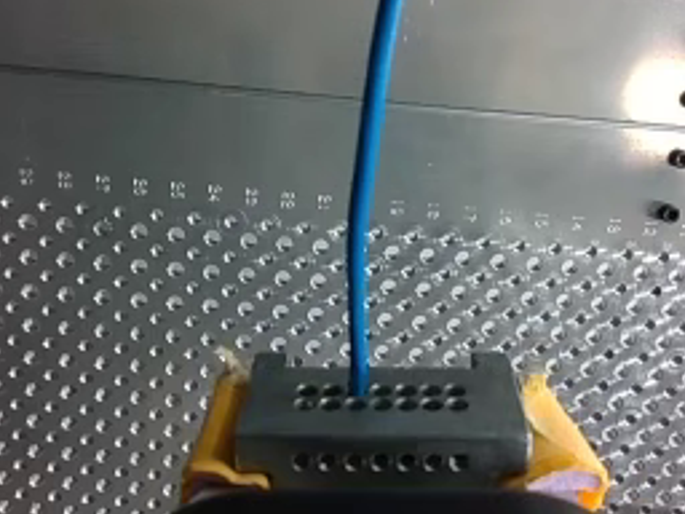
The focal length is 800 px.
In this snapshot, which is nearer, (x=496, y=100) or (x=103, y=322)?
(x=496, y=100)

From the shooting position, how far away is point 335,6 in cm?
41.4

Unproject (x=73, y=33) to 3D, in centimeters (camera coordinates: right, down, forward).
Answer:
(-13.7, -11.3, 42.1)

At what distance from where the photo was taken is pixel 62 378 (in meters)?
0.472

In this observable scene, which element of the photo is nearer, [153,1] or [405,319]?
[153,1]

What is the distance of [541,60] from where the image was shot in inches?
16.46

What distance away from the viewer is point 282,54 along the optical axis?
1.382ft

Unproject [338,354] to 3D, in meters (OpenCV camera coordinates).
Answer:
(-0.002, 0.057, 0.465)

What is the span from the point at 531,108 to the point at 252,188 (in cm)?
15.4

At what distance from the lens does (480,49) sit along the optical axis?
418 mm

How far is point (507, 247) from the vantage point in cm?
44.5

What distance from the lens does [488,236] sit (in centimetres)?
44.4

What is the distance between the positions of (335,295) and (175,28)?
0.540 feet

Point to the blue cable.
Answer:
(362,188)

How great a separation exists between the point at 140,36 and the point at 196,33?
0.094ft

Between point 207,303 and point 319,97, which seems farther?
point 207,303

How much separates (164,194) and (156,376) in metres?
0.108

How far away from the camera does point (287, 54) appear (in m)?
0.421
